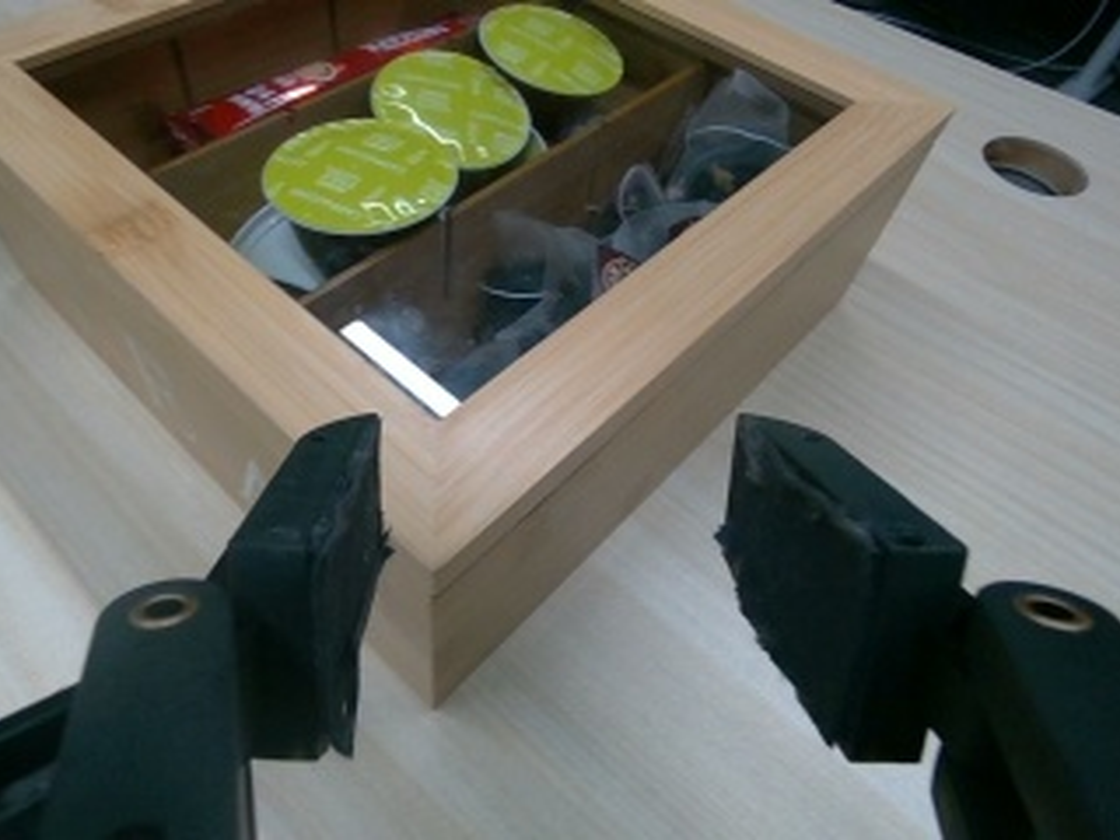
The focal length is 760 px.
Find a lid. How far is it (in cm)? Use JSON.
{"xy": [358, 176], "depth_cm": 20.9}
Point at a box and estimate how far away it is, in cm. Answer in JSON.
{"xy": [519, 477], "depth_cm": 14.8}
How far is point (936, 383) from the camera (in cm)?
28.6
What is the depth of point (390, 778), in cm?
19.3
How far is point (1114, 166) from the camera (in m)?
0.382
